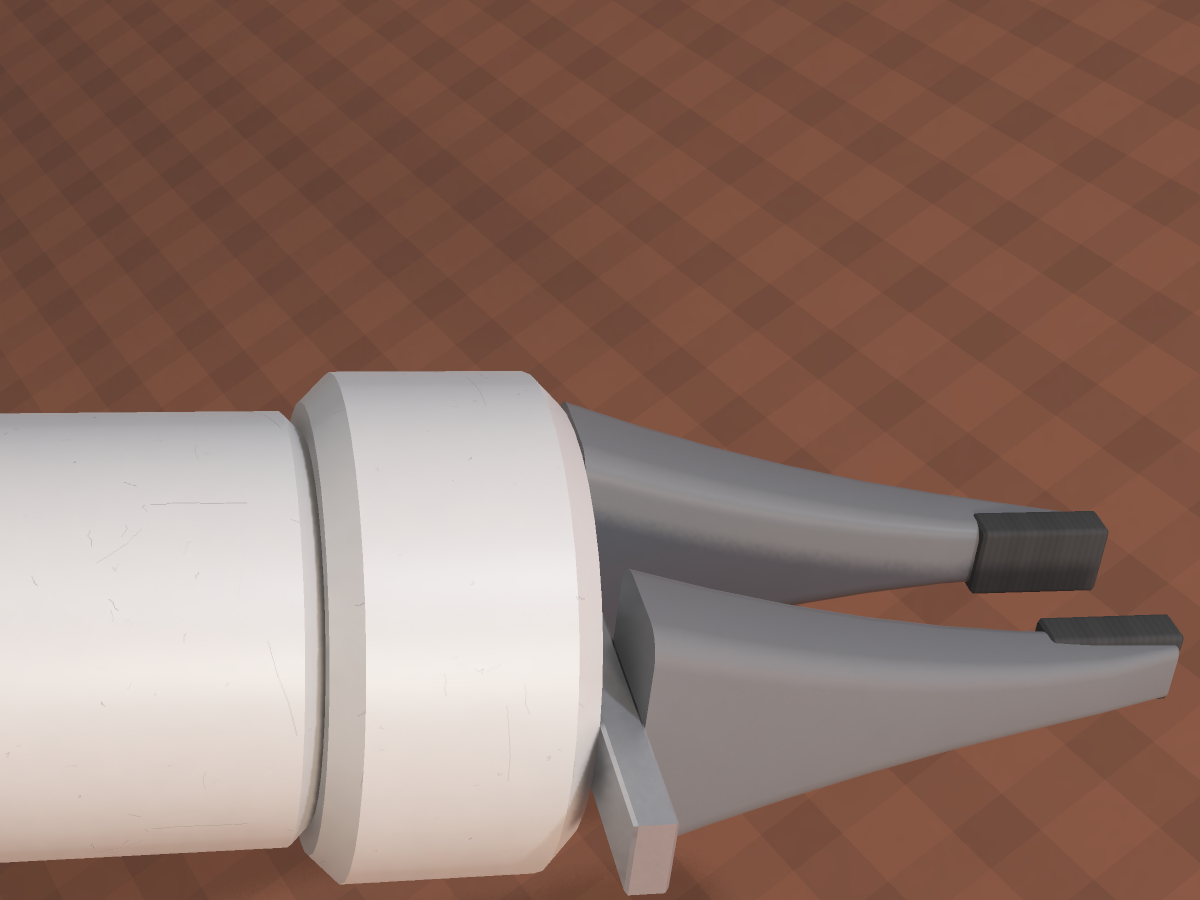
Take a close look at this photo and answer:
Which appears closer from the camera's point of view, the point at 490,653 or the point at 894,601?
the point at 490,653

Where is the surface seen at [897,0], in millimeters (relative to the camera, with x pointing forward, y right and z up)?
(672, 87, 131)

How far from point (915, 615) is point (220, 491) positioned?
0.772ft

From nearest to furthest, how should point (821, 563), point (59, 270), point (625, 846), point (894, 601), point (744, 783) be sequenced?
point (625, 846), point (744, 783), point (821, 563), point (894, 601), point (59, 270)

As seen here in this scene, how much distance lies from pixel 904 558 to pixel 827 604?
6.10 inches

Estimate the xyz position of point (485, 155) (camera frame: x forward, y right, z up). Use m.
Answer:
(0.696, -0.035, 0.089)

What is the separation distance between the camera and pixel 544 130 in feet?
2.275

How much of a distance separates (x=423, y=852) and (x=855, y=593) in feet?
0.292

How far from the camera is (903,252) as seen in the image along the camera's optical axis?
59.0 centimetres

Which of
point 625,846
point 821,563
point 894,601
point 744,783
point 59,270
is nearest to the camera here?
point 625,846

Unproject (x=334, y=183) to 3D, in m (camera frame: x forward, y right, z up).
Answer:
(0.717, -0.083, 0.083)

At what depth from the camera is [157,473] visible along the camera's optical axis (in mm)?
302

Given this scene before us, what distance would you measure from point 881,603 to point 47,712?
0.255 meters

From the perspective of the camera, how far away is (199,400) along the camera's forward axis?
66.2 centimetres

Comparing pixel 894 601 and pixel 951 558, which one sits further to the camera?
pixel 894 601

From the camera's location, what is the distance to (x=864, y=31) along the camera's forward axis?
0.667 metres

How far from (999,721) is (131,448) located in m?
0.129

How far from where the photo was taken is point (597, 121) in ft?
2.251

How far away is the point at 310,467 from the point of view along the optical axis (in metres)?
0.312

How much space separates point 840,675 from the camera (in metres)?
0.315

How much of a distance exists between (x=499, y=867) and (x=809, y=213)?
1.078 feet

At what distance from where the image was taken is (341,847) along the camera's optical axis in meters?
0.309

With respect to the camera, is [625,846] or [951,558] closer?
[625,846]
